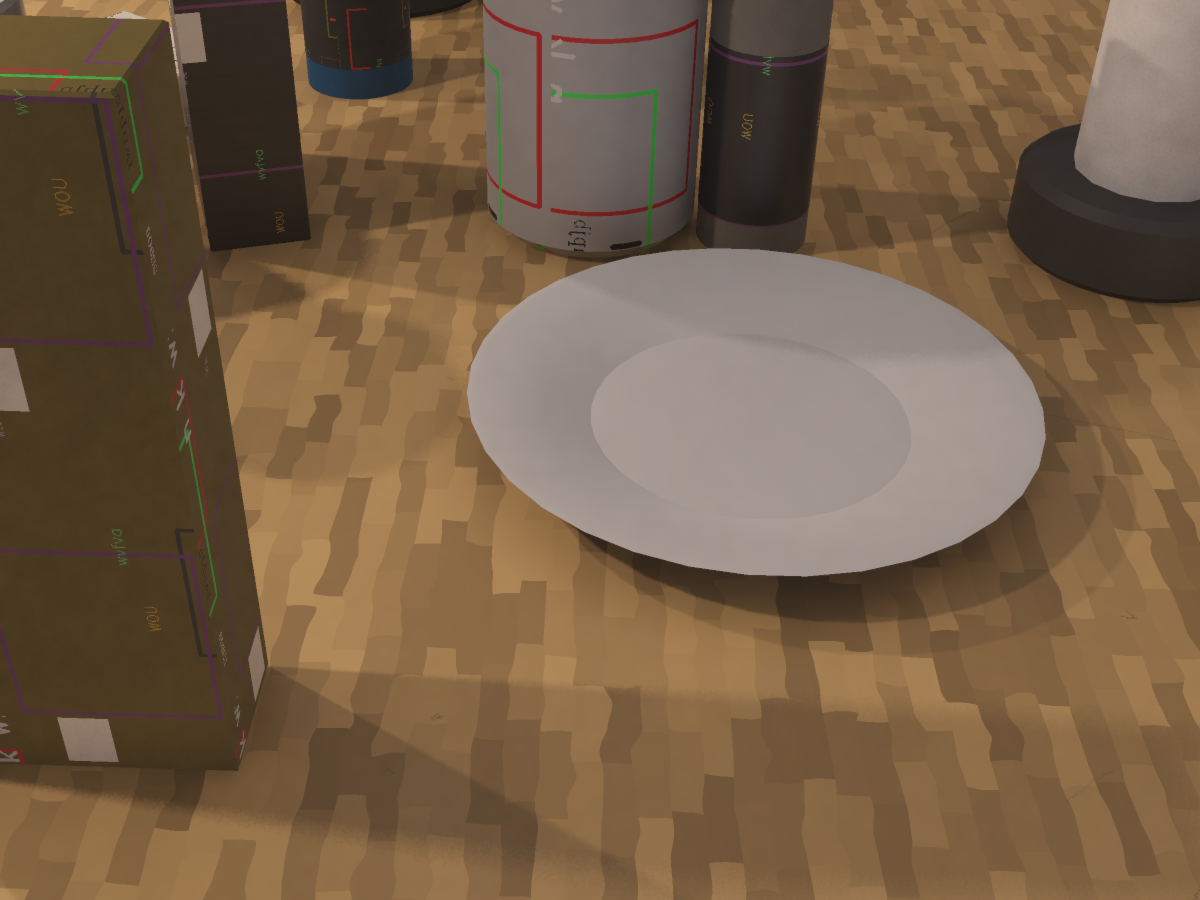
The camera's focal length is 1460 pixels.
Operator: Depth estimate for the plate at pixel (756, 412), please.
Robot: Roughly 19.7 inches
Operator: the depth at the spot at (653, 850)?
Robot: Roughly 14.0 inches
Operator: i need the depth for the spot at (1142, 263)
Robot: Roughly 22.0 inches
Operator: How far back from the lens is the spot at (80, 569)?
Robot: Roughly 13.1 inches
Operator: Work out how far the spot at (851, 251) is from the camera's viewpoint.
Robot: Roughly 23.7 inches
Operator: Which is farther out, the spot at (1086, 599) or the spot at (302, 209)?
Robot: The spot at (302, 209)
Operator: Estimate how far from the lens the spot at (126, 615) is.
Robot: Roughly 13.4 inches
